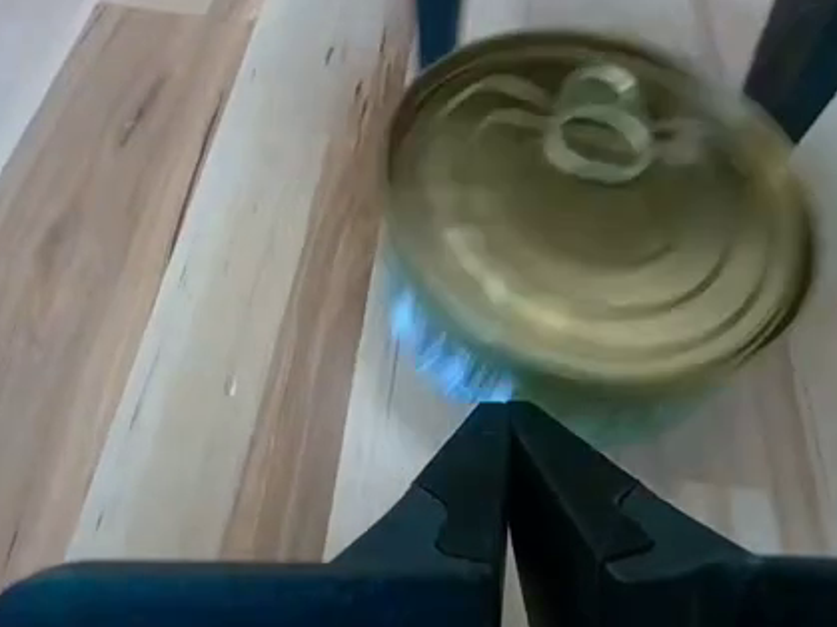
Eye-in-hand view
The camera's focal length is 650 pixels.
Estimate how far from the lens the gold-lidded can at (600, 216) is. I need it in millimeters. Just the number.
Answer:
108
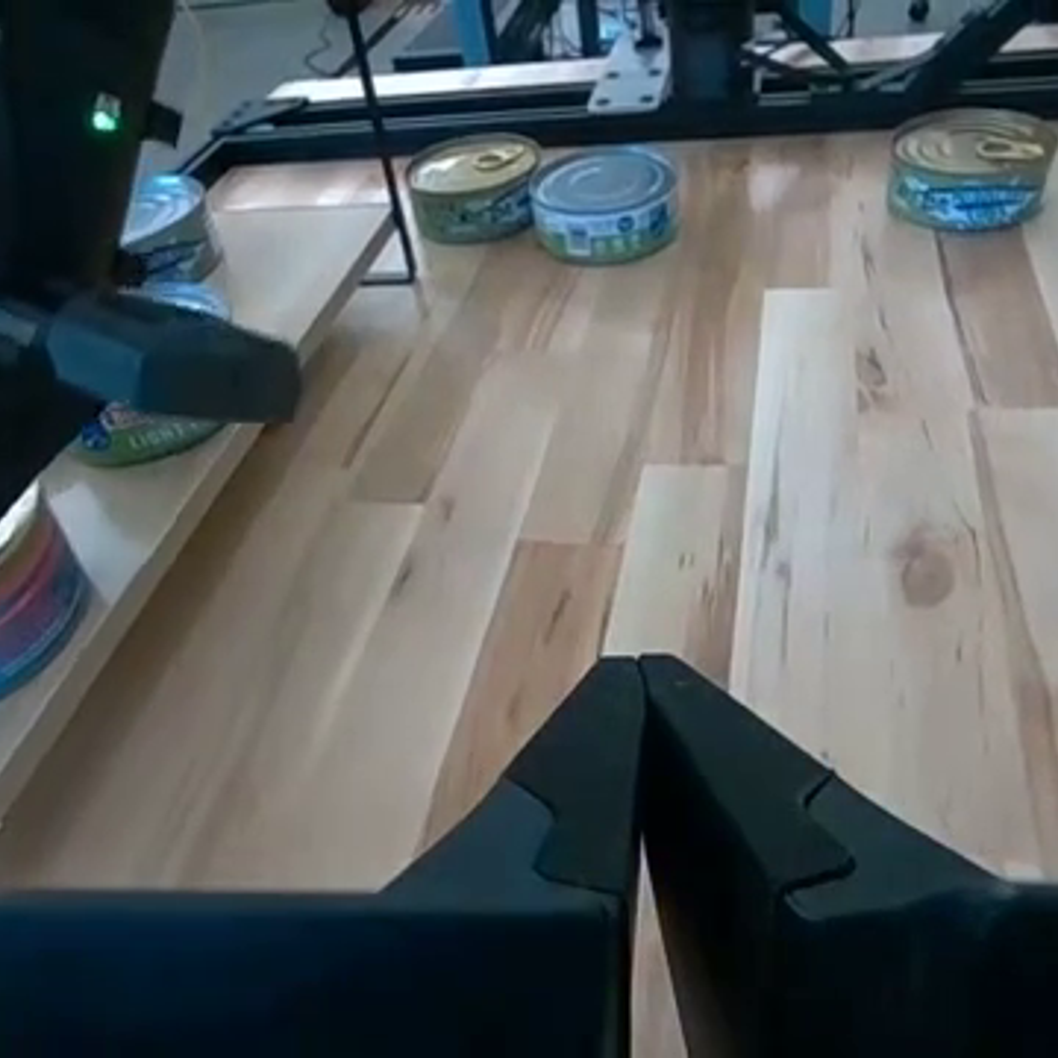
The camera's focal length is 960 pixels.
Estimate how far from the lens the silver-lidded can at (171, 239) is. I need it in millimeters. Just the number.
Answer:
462
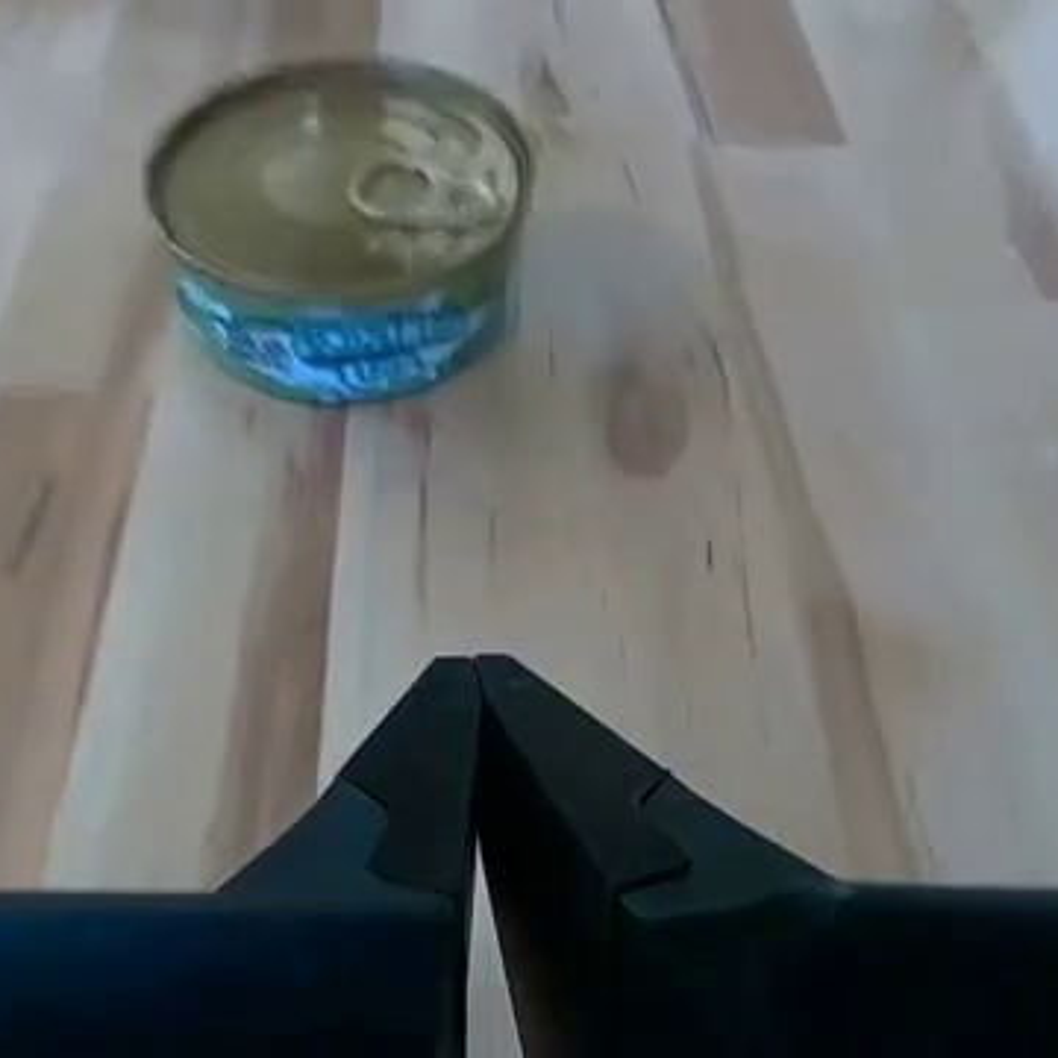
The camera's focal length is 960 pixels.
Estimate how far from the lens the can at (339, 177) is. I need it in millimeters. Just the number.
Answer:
203
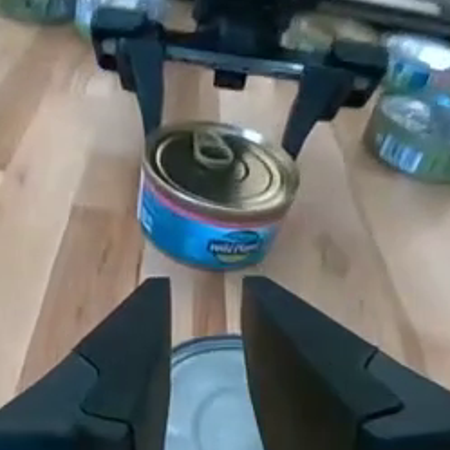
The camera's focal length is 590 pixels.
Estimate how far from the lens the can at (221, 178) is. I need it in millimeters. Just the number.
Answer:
298
